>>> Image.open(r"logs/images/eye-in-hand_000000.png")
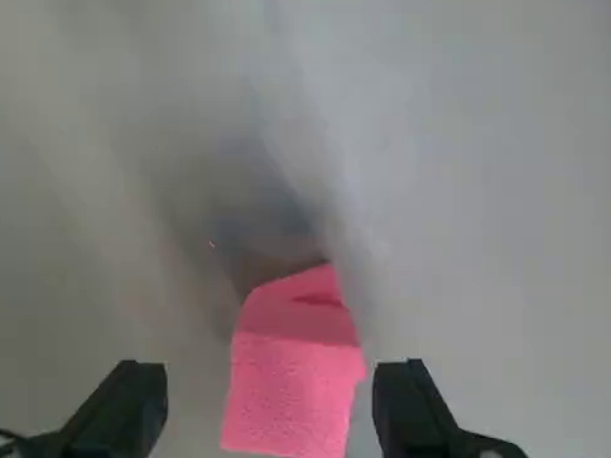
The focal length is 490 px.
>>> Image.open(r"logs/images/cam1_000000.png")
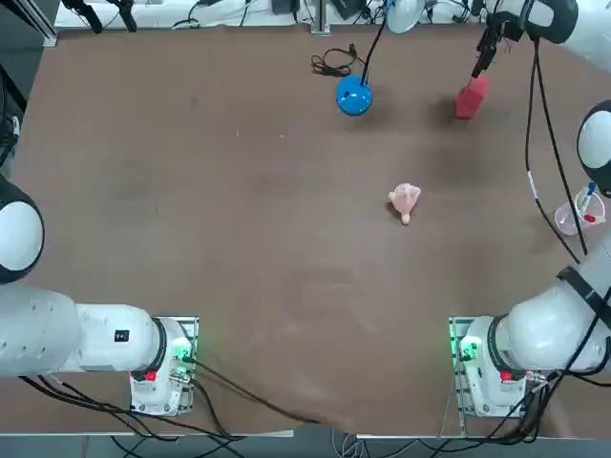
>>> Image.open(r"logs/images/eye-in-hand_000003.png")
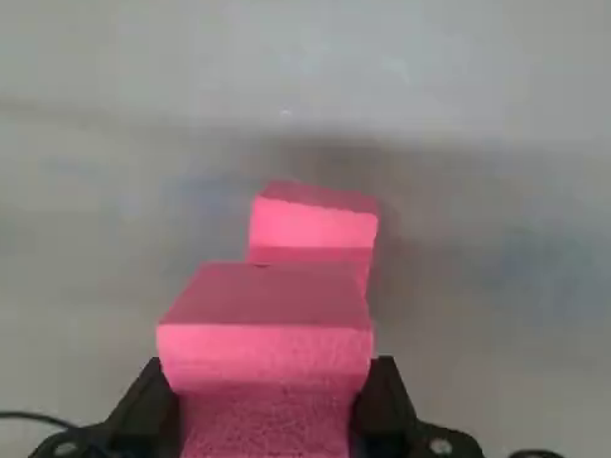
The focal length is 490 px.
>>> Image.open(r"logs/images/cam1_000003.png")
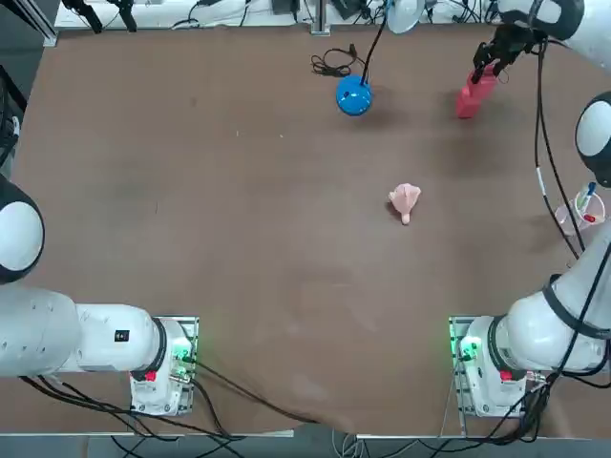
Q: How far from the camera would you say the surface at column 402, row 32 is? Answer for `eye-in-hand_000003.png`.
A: Roughly 26.9 centimeters.
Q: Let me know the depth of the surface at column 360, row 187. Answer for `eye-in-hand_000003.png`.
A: Roughly 29.2 centimeters.
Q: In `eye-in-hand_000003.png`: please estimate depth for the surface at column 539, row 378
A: Roughly 31.1 centimeters.
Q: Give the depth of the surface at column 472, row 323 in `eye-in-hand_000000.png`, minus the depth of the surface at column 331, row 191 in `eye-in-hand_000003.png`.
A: 6.4 centimeters.
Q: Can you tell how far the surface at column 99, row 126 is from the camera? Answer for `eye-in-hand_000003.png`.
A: Roughly 29.6 centimeters.
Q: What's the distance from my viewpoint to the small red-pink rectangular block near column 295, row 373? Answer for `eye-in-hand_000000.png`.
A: Roughly 23.0 centimeters.
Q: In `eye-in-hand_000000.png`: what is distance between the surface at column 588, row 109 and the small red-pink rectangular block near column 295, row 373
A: Roughly 26.7 centimeters.
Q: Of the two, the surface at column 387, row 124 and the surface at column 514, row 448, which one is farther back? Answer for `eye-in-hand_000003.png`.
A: The surface at column 514, row 448.
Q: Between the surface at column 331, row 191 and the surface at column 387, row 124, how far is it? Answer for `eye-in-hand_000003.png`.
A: Roughly 5.0 centimeters.
